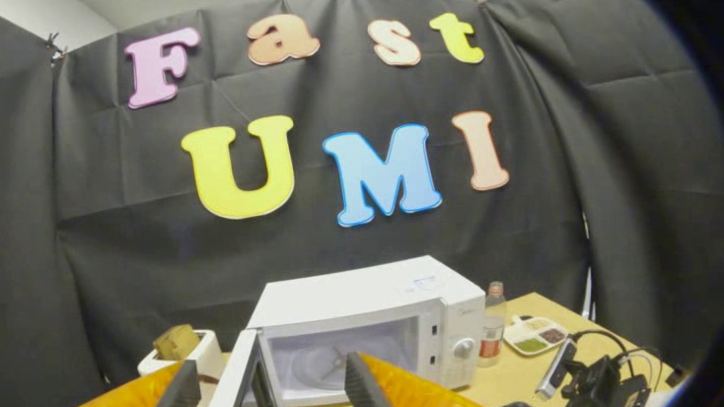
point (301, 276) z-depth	930 millimetres
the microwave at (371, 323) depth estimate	521 millimetres
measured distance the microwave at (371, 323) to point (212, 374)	414 millimetres
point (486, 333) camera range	631 millimetres
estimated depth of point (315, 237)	954 millimetres
